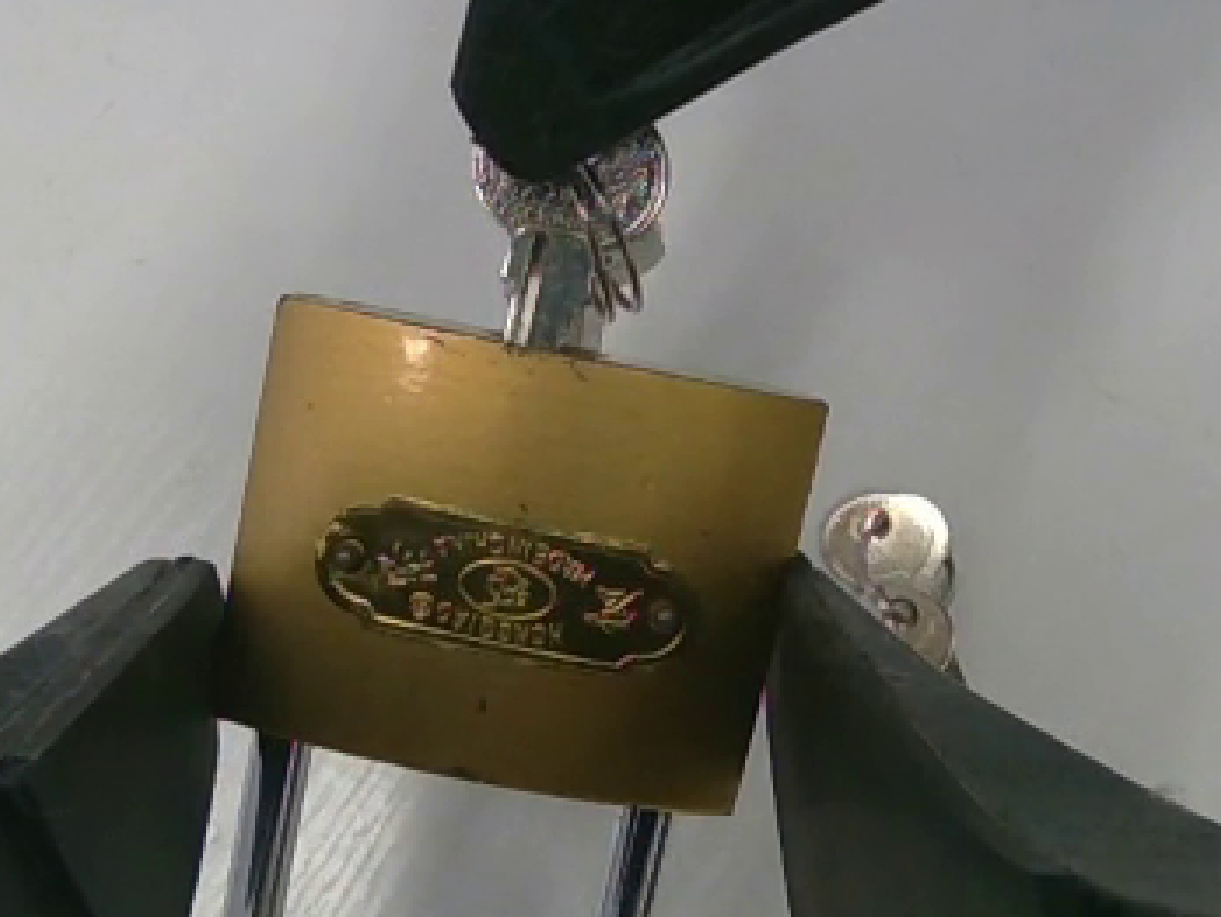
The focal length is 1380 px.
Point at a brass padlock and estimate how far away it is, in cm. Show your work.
Position in the image: (509, 554)
Endpoints: (245, 508), (776, 617)
Apparent size = sqrt((776 - 245)^2 + (617 - 508)^2) = 542 px
True size ≈ 5.5 cm
Distance from the camera = focal length * true size / apparent size = 1380 * 5.5 / 542 = 14.0 cm
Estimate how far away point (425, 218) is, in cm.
27.6
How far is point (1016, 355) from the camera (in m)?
0.263
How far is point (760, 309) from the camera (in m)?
0.268
